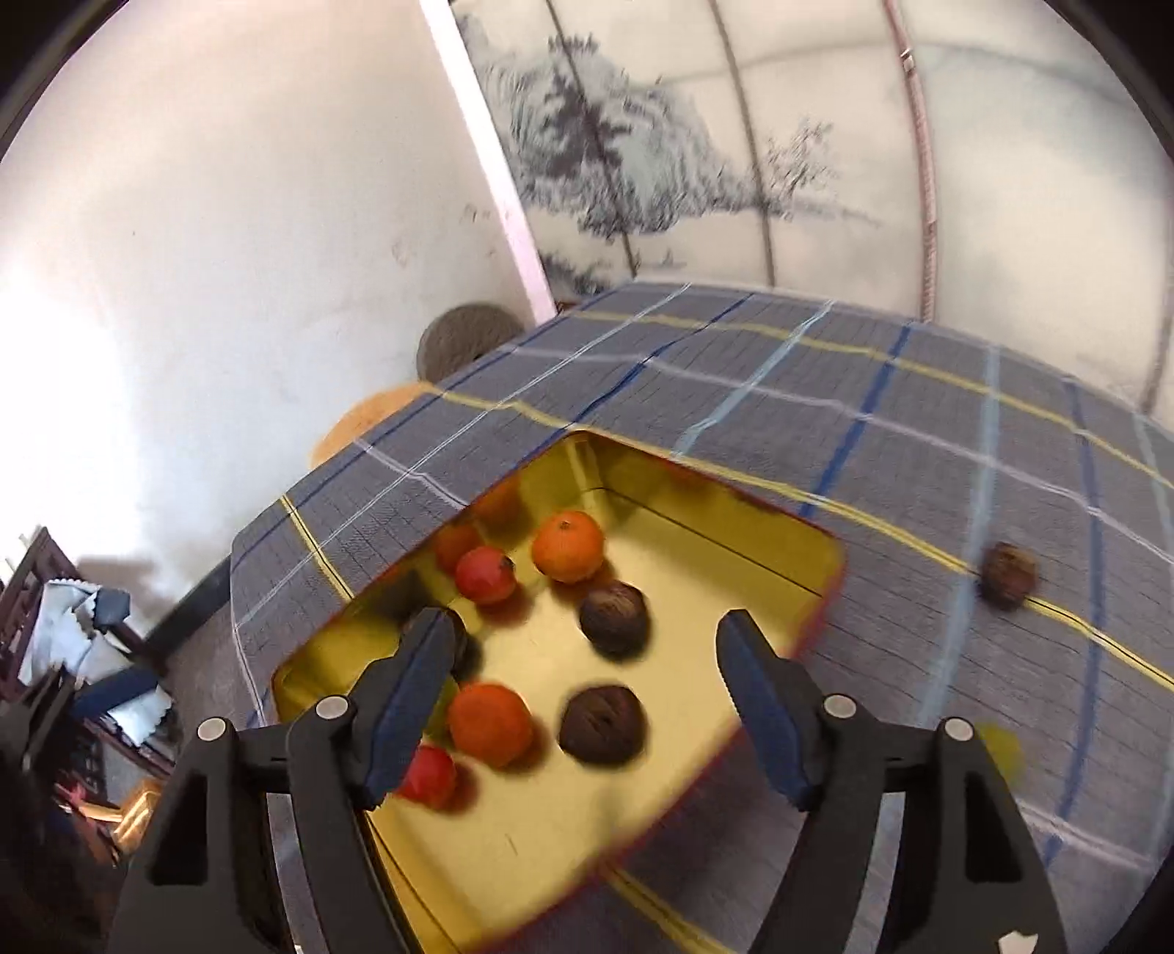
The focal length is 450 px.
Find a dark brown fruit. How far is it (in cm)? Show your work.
Position in the image: (613, 614)
Edge pixels: (582, 629), (647, 611)
Size in pixels = √((647 − 582)² + (629 − 611)²) = 67 px
Actual size ≈ 3.2 cm
Distance = focal length × actual size ÷ size in pixels = 450 × 3.2 ÷ 67 = 21.5 cm
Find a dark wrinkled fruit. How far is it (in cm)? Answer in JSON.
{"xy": [601, 730], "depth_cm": 16.6}
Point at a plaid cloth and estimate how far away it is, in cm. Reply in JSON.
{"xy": [927, 445], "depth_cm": 25.0}
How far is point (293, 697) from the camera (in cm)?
18.8
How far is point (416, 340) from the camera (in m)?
1.56
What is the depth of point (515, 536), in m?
0.27
